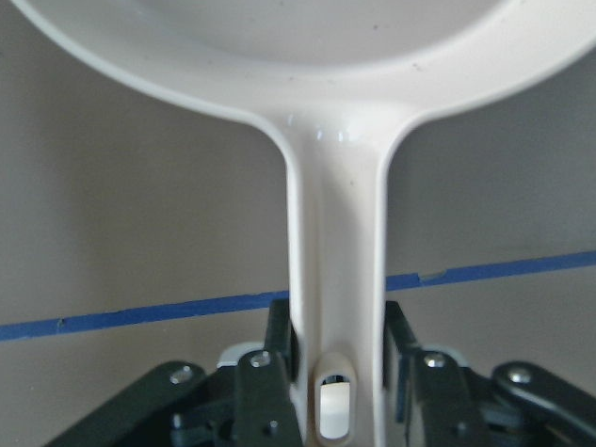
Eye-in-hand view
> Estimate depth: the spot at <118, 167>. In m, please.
0.196 metres
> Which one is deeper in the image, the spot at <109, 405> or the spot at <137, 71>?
The spot at <137, 71>
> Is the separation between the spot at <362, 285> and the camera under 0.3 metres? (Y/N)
Y
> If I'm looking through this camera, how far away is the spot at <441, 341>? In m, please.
0.252 metres
